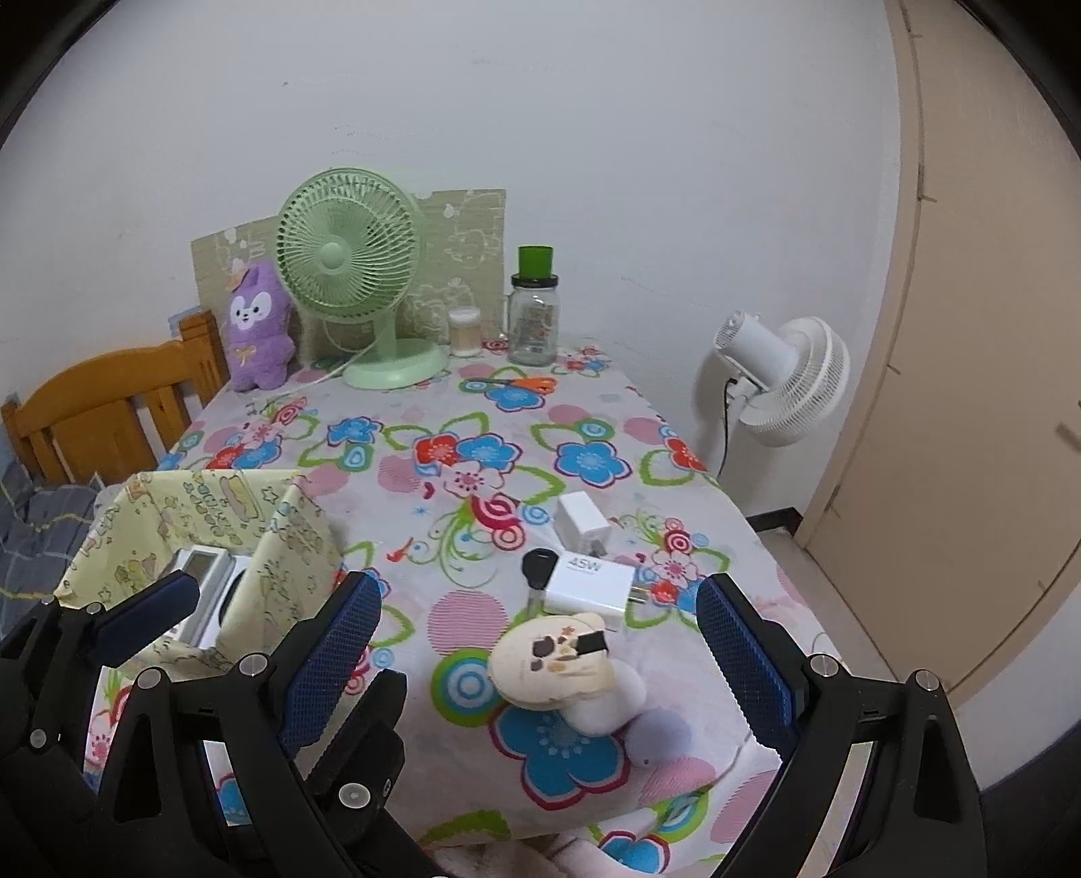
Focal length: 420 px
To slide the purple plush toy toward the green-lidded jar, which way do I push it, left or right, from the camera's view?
right

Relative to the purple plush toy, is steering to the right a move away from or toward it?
away from

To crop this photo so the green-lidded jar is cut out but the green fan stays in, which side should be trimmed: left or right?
right

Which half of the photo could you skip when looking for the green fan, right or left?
right

